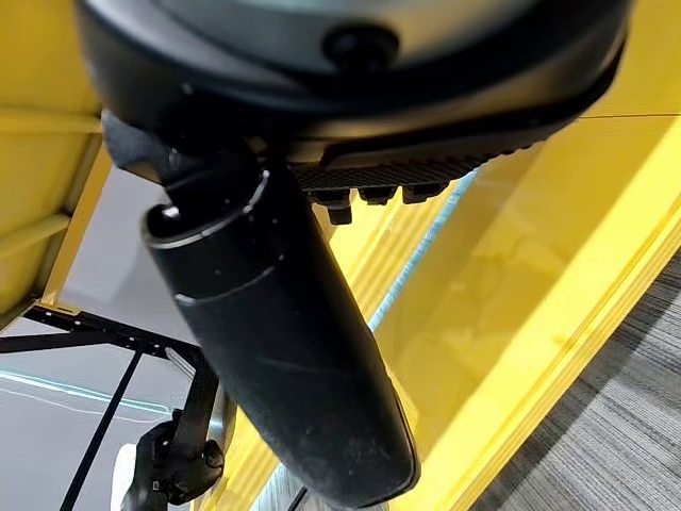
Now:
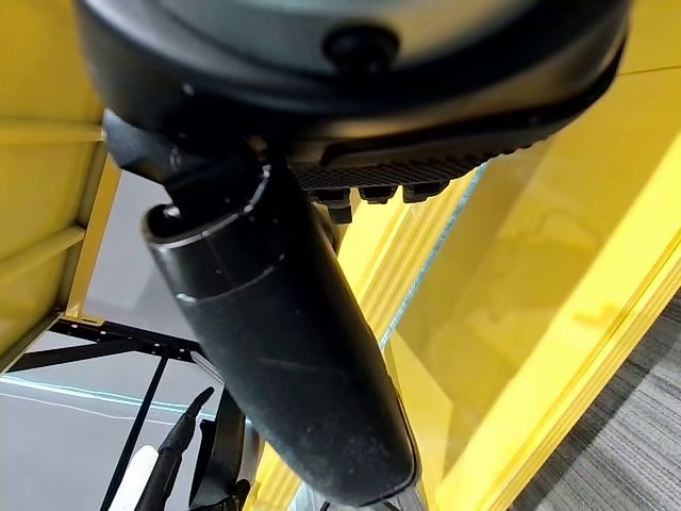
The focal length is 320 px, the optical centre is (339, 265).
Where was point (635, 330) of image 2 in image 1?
[585, 351]
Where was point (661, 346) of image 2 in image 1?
[611, 369]
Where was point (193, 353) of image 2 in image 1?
[167, 350]
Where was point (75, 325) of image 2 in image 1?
[49, 313]
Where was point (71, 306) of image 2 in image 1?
[48, 293]
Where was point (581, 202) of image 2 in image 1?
[545, 232]
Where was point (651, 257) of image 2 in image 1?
[602, 285]
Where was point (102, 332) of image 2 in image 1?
[77, 322]
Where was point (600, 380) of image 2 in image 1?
[553, 395]
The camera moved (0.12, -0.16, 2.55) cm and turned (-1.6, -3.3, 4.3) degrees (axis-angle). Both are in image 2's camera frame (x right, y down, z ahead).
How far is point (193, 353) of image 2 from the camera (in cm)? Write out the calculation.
Match in image 1: (167, 350)
Lens distortion: small
Corrected for the turn = (167, 350) rotated by (1.6, 3.3, -4.3) degrees = (197, 350)
Disparity in x = 197 - 193 = 4 px, too small to triangulate
Depth: about 80.8 cm
